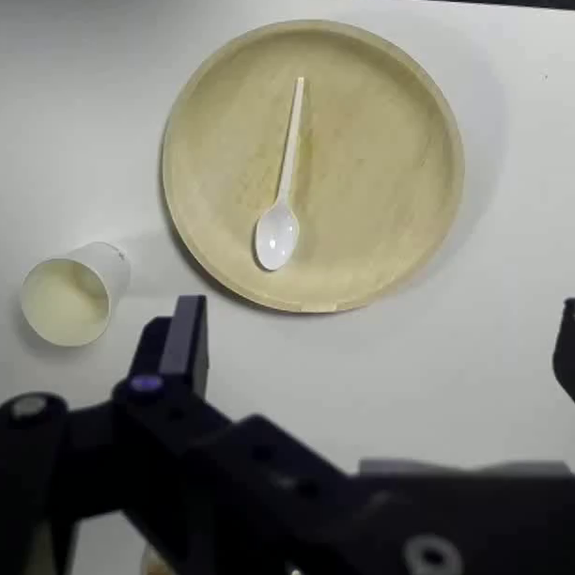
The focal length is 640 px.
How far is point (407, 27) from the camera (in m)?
0.522
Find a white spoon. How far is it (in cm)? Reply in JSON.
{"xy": [276, 230], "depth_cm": 56.1}
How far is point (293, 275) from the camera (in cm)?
57.1
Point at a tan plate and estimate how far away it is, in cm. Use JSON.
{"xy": [377, 181], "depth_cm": 55.2}
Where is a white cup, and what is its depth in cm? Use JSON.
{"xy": [76, 285], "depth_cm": 60.2}
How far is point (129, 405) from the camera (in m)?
0.110
